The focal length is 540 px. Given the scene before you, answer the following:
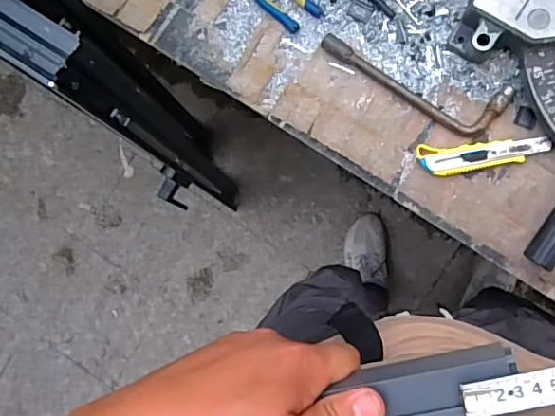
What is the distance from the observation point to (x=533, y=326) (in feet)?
2.073

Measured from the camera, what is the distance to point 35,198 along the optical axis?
5.261ft

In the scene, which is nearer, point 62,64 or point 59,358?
point 62,64

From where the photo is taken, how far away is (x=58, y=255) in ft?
5.221

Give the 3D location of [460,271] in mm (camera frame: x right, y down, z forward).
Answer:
(466, 161, 1333)

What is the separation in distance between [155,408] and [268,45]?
570mm

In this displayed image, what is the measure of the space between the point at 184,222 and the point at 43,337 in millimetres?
521

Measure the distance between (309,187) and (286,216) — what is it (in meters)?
0.102

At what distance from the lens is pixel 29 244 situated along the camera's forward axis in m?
1.599

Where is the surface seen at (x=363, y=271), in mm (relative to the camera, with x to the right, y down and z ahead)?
(216, 156, 1322)

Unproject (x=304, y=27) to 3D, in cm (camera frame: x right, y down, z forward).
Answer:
(3.8, -25.3, 73.7)

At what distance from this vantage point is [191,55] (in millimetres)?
767

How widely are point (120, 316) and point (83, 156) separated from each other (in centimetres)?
45.4

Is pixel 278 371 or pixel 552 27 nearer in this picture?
pixel 278 371

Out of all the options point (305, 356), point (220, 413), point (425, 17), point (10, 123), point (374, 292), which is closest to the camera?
point (220, 413)

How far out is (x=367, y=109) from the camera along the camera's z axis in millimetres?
711

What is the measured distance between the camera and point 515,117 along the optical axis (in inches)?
26.10

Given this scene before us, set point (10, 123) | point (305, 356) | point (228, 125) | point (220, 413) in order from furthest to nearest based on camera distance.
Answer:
point (10, 123) > point (228, 125) > point (305, 356) > point (220, 413)

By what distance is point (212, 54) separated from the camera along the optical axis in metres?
0.762

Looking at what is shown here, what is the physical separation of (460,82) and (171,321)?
110.4 centimetres

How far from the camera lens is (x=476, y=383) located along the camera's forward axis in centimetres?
28.8

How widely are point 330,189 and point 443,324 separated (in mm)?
882
